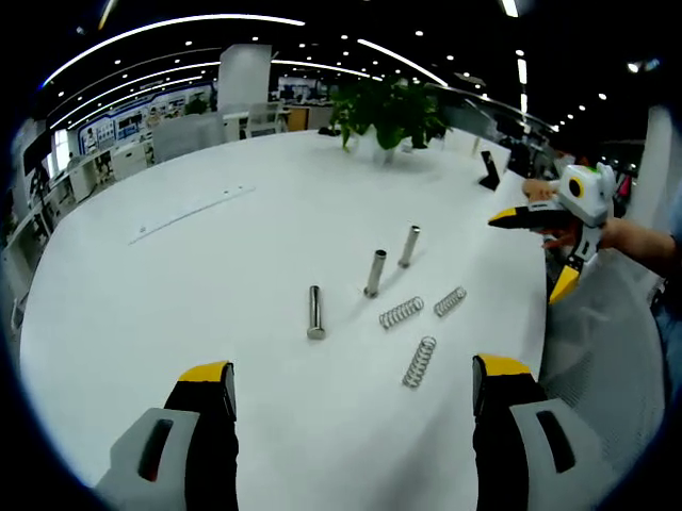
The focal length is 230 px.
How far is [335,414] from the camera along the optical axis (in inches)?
5.88

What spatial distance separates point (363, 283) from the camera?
0.875ft

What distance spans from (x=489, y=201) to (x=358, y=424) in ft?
2.22

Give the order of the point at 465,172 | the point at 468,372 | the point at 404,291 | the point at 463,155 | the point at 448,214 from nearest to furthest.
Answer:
the point at 468,372, the point at 404,291, the point at 448,214, the point at 465,172, the point at 463,155

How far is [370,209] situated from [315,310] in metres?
0.25

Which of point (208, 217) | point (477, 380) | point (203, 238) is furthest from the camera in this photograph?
point (208, 217)

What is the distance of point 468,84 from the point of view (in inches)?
153.94

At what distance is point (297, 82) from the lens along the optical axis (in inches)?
174.01

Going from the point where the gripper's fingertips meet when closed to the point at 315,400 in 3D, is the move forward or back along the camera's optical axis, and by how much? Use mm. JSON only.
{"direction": "forward", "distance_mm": 41}

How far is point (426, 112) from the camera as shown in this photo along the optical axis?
52.2 centimetres

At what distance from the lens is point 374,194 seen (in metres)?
0.47

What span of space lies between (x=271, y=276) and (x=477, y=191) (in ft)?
2.25

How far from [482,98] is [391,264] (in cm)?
643.8

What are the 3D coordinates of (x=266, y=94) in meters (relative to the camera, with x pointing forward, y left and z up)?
(3.641, 1.780, 3.520)

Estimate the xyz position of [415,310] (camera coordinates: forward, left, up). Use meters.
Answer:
(0.241, -0.072, -0.057)

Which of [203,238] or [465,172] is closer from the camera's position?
[203,238]

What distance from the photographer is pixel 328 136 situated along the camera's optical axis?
982 mm

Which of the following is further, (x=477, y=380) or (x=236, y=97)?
(x=236, y=97)

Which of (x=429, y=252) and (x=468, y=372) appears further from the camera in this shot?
(x=429, y=252)

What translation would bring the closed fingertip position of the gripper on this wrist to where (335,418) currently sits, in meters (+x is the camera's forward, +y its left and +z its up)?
(0.031, 0.016, -0.067)

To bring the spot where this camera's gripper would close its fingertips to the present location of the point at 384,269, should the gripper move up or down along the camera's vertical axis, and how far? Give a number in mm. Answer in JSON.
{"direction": "up", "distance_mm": 45}

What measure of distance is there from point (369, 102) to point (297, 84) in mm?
5828

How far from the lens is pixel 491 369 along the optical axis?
82 mm

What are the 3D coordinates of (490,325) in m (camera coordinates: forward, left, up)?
(0.233, -0.173, -0.081)

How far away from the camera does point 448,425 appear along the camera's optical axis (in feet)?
0.47

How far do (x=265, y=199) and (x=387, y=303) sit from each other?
0.996ft

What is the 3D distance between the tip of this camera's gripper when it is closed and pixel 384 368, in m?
0.09
